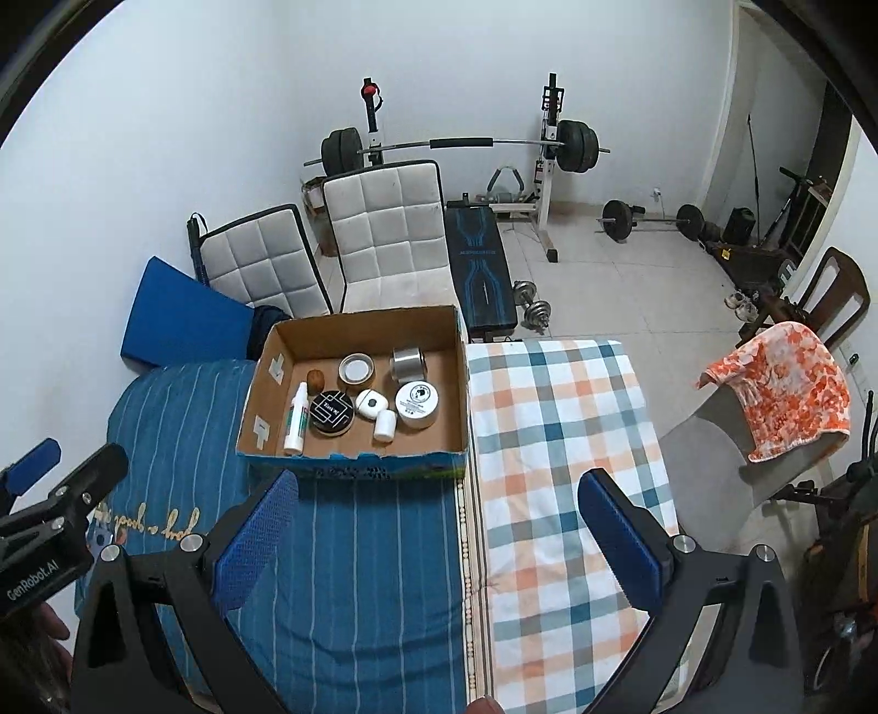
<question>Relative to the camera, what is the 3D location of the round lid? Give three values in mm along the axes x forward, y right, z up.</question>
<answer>(573, -139, 7)</answer>
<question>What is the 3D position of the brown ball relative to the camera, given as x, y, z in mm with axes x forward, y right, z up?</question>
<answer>(563, -209, -13)</answer>
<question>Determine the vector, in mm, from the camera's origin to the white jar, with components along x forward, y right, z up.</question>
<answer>(504, -29, -50)</answer>
